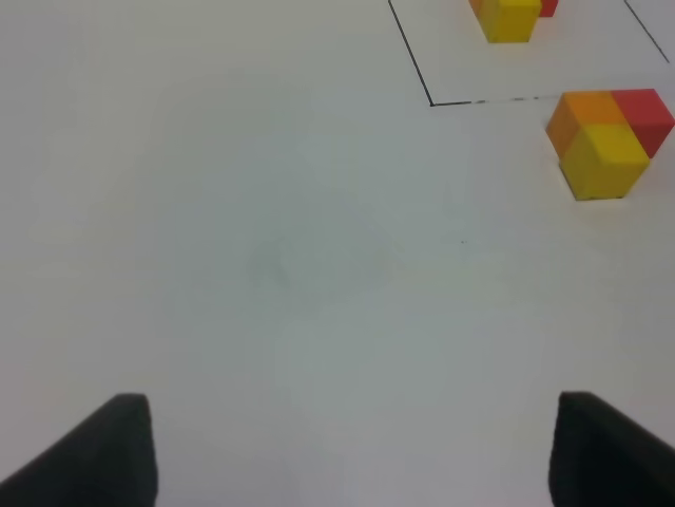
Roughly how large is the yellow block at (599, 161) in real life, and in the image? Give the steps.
Real span ≈ 6.4 cm
Opposite edges: (561, 164), (648, 158)
Span in the image = √((648 − 561)² + (164 − 158)²) = 87 px
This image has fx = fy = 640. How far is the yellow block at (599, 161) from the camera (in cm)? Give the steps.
Distance = focal length × real span ÷ span in the image = 640 × 6.4 ÷ 87 = 47.1 cm
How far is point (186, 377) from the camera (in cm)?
37.1
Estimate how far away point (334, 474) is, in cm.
34.4
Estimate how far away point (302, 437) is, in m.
0.355
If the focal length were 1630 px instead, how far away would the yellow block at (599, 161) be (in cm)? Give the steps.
Distance = focal length × real span ÷ span in the image = 1630 × 6.4 ÷ 87 = 119.9 cm
